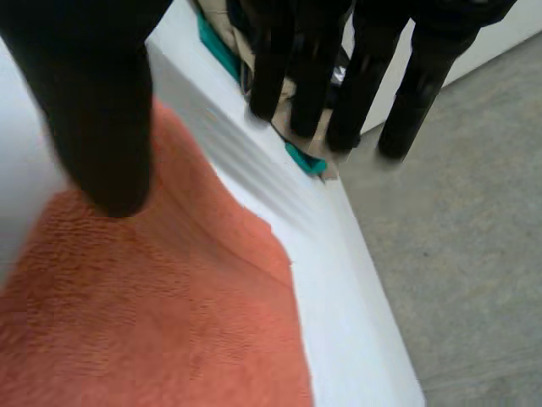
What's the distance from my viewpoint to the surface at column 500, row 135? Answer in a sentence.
Along the camera's viewing axis, the surface at column 500, row 135 is 66.0 cm out.

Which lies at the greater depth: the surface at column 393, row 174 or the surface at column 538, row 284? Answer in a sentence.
Checking the surface at column 393, row 174 against the surface at column 538, row 284, the farther from the camera turns out to be the surface at column 393, row 174.

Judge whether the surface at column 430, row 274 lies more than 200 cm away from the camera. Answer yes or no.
No.

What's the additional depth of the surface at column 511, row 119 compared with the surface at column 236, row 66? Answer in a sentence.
From the camera, the surface at column 511, row 119 is more distant than the surface at column 236, row 66 by 20.5 cm.

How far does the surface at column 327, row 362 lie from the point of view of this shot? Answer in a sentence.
The distance between the lens and the surface at column 327, row 362 is 28.6 cm.

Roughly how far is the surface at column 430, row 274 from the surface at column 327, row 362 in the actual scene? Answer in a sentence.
The direct distance between the surface at column 430, row 274 and the surface at column 327, row 362 works out to 41.2 cm.

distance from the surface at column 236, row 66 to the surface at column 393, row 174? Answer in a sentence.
The real-world distance between the surface at column 236, row 66 and the surface at column 393, row 174 is approximately 46.5 cm.

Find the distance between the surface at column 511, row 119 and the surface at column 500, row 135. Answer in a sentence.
The estimated distance from the surface at column 500, row 135 to the surface at column 511, row 119 is 4.2 cm.

